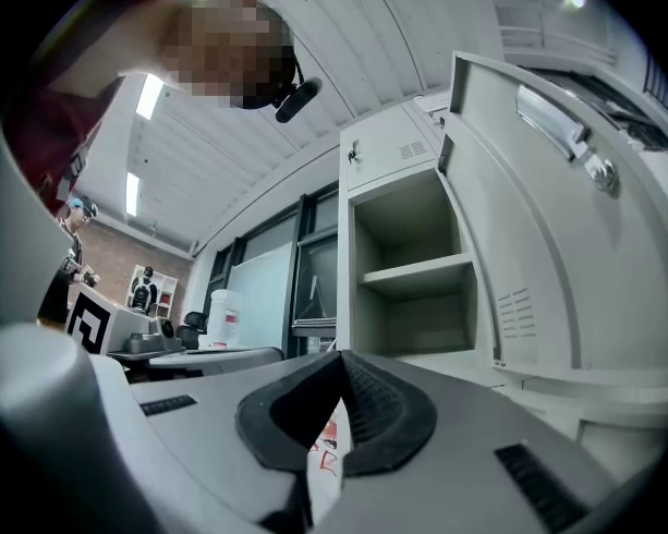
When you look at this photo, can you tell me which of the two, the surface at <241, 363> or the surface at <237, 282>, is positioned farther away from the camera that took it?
The surface at <237, 282>

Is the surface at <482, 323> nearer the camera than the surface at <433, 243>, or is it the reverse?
The surface at <482, 323>

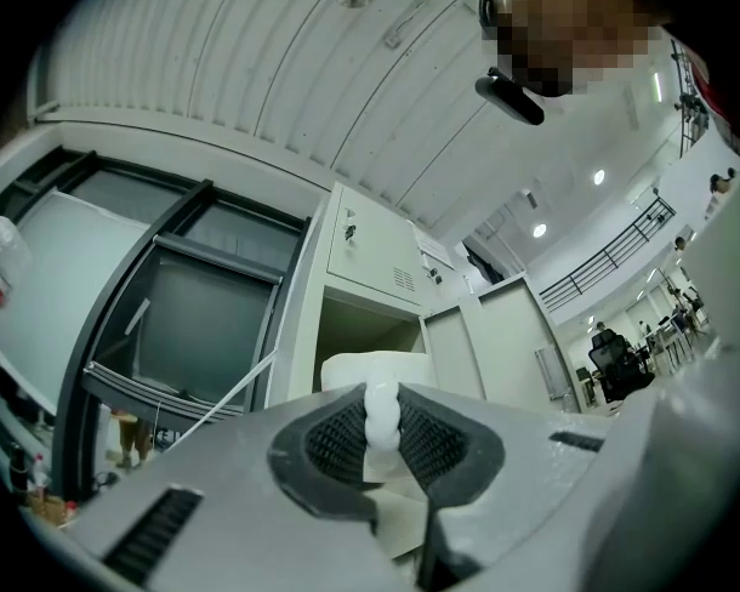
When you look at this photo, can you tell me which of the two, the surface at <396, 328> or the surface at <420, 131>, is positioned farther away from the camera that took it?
The surface at <420, 131>

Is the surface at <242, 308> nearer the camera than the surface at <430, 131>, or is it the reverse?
The surface at <242, 308>

